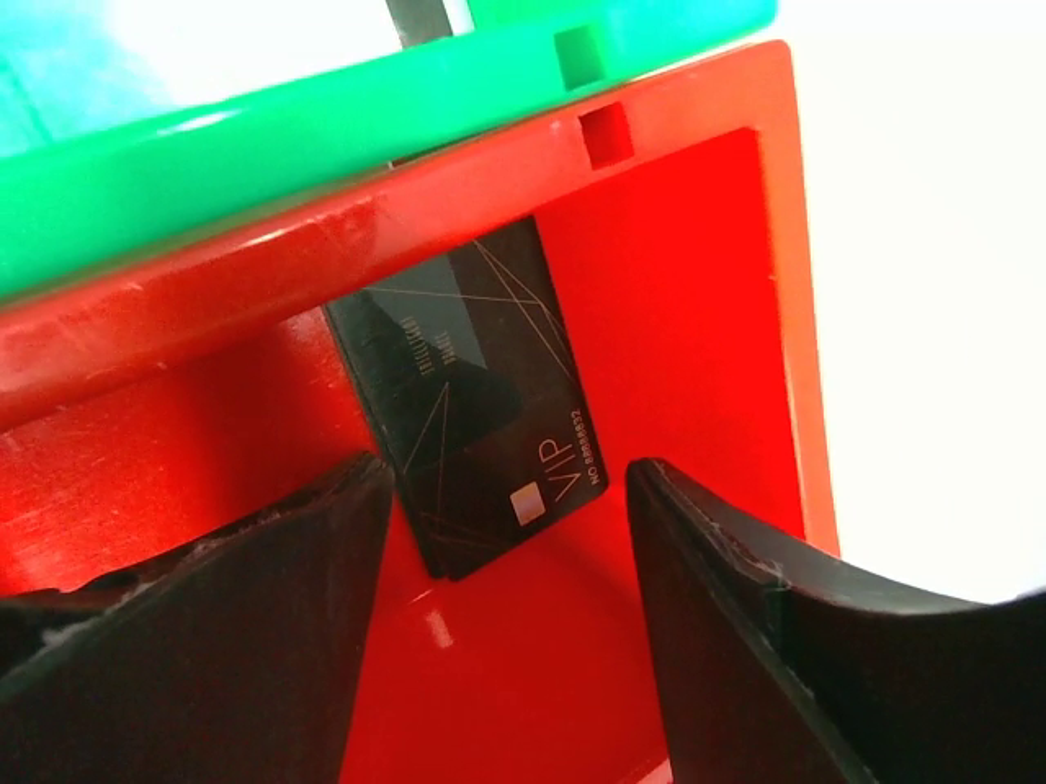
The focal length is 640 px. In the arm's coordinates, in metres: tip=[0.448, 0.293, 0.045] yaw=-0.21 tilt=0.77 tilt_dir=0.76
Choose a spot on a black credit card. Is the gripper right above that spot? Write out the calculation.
Black credit card: at (455, 350)
Spot straight below the gripper: (478, 445)
Error right in the picture ≈ -0.006 m
Error up in the picture ≈ 0.025 m
Picture right, in the arm's axes = (cos(yaw), sin(yaw)) = (cos(-0.21), sin(-0.21)) = (0.978, -0.208)
Picture up, in the arm's axes = (-sin(yaw), cos(yaw)) = (0.208, 0.978)
Move = error right × picture right + error up × picture up = -0.006 × (0.978, -0.208) + 0.025 × (0.208, 0.978) = (-0.001, 0.026) m
New position = tip + move = (0.448, 0.293) + (-0.001, 0.026) = (0.447, 0.319) m
Length of the move = √((-0.001)² + 0.026²) = 0.026 m
Lined up (within 0.02 m)? 0.026 ≥ 0.02, so no
